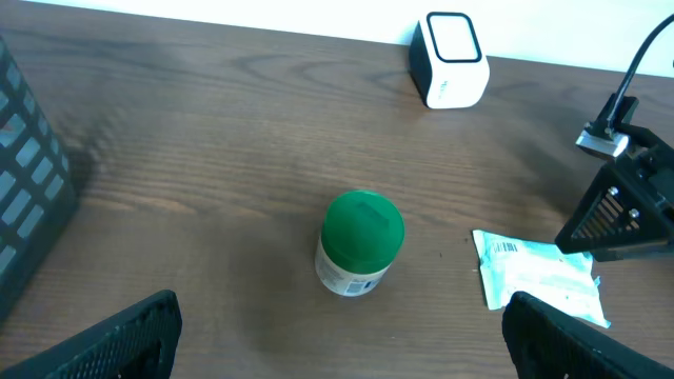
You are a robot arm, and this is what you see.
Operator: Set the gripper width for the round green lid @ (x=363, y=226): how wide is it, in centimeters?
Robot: 6.3
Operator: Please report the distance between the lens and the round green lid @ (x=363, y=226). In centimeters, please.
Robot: 27.0
